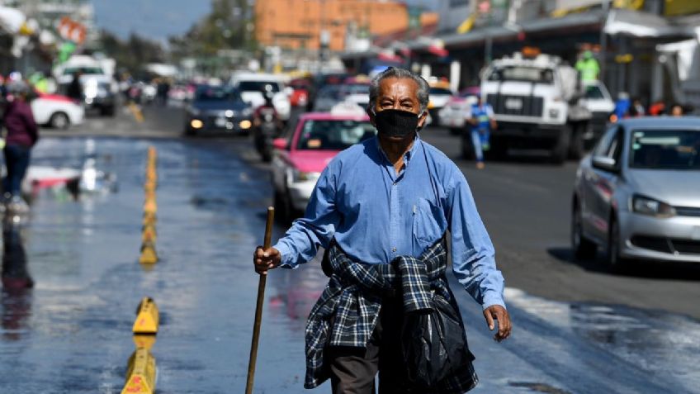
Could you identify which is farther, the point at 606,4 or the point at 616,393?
the point at 606,4

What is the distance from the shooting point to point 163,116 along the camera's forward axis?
6994 cm

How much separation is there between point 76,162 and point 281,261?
90.4 ft

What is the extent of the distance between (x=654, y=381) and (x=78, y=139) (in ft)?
117

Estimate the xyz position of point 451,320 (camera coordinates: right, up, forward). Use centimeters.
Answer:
(38, -46, 577)

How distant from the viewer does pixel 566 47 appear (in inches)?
2542

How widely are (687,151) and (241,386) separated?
7901 millimetres

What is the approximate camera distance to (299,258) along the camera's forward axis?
5.95 m

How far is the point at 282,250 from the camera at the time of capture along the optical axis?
19.1 ft

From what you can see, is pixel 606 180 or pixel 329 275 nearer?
pixel 329 275

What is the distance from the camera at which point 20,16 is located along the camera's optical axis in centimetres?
6084

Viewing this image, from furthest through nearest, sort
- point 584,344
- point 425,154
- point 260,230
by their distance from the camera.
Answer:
1. point 260,230
2. point 584,344
3. point 425,154

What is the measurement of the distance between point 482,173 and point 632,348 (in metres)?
21.0

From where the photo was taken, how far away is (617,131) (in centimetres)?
1623

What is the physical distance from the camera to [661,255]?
1456 cm

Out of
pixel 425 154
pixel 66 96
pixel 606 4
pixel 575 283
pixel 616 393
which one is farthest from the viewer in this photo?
pixel 66 96

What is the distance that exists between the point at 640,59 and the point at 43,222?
39854 mm

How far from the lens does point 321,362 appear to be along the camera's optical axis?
5848 mm

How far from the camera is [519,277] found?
1465 cm

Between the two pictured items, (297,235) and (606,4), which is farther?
(606,4)

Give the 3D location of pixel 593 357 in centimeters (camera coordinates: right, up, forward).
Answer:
(160, -105, 1015)

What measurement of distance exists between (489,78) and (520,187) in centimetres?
999

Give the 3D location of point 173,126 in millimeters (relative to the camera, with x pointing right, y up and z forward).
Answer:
(-6378, 2539, 56156)
